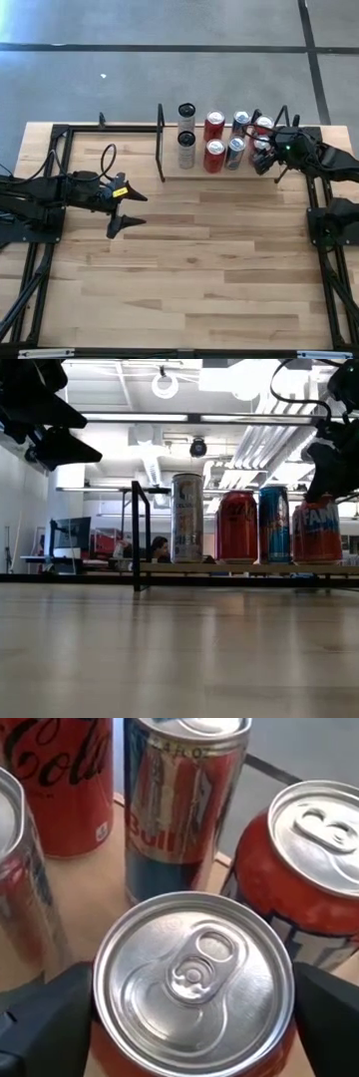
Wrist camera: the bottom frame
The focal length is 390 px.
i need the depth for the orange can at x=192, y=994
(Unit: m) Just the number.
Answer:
0.101
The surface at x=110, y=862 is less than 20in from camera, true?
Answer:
Yes.
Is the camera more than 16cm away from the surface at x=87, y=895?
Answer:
Yes.
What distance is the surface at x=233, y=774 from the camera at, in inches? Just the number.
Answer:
6.4
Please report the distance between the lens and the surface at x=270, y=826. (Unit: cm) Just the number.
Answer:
13.9
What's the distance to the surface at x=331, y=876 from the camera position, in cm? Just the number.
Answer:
13.1
